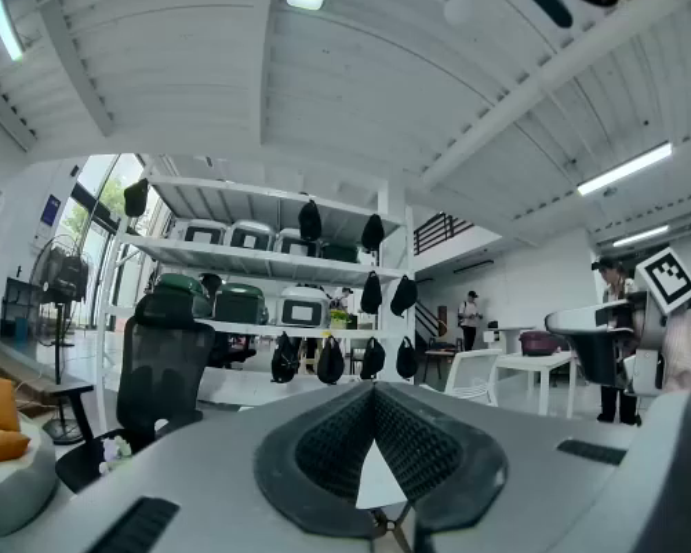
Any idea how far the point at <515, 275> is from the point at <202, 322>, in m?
approx. 5.080 m
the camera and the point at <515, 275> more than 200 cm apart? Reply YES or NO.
YES
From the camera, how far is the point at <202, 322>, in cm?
approx. 100.8 cm
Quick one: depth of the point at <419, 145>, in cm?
approx. 195.7 cm
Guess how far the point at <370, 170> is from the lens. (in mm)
approx. 2188 mm
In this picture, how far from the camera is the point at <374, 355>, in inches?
approx. 45.3 in
